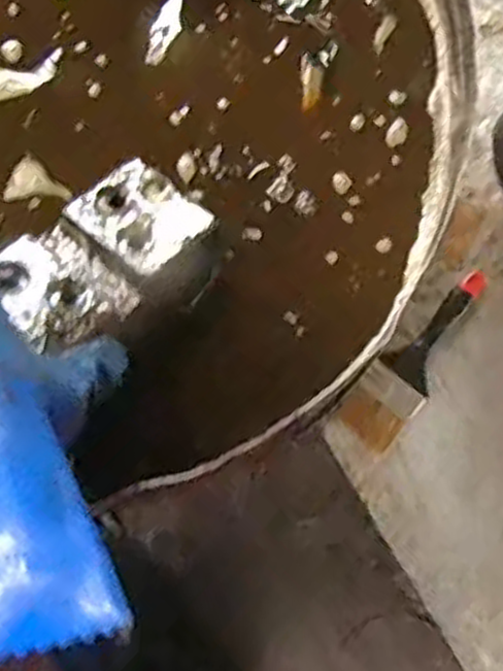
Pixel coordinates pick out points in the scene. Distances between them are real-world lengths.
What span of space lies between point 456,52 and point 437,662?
554 mm

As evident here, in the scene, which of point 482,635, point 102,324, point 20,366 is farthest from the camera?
point 482,635

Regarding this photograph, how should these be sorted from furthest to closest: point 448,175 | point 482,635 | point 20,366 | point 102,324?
point 482,635, point 448,175, point 102,324, point 20,366

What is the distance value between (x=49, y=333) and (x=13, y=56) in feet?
0.845

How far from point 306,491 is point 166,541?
0.456 ft

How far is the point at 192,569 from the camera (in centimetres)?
79.8

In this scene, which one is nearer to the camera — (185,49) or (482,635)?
(185,49)

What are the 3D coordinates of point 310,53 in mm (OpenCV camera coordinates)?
(42, -204, 562)

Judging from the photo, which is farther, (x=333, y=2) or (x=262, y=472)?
(x=262, y=472)

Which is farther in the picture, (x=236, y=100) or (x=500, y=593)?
(x=500, y=593)

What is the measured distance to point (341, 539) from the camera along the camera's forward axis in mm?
799

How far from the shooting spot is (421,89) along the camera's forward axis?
1.821 feet

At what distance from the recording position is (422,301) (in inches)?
31.55

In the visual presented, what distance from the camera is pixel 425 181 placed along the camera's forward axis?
1.781ft

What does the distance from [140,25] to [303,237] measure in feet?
0.663

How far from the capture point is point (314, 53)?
0.560m

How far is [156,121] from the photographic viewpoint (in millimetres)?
569

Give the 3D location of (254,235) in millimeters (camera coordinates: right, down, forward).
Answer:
(2, -68, 547)

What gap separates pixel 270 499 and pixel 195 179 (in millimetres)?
369

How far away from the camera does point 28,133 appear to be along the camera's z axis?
0.572m

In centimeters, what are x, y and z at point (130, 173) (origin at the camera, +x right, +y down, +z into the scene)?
(-7.3, -9.8, 48.6)

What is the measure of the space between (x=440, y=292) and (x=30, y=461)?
553 mm

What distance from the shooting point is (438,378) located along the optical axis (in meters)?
0.797
